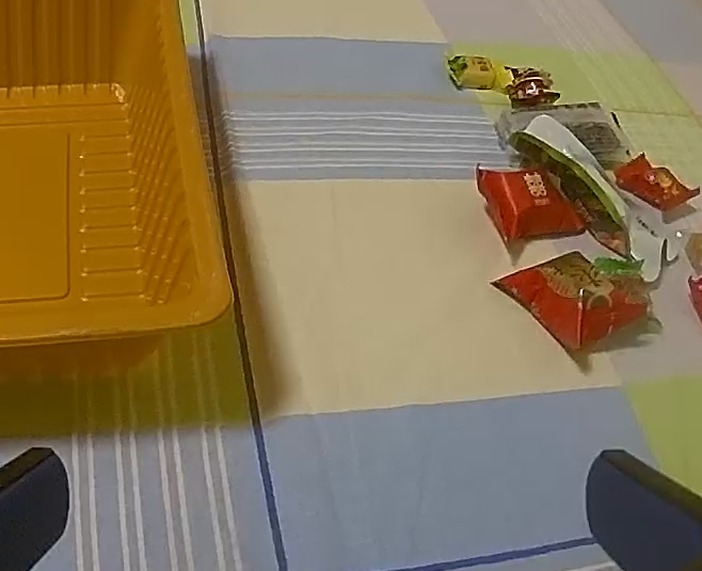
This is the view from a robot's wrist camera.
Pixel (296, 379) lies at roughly 35 cm from the camera.
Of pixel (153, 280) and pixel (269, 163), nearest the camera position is pixel (153, 280).
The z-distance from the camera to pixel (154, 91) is 40 cm.
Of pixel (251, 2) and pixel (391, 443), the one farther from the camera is pixel (251, 2).
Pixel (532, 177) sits 42 cm from the camera.
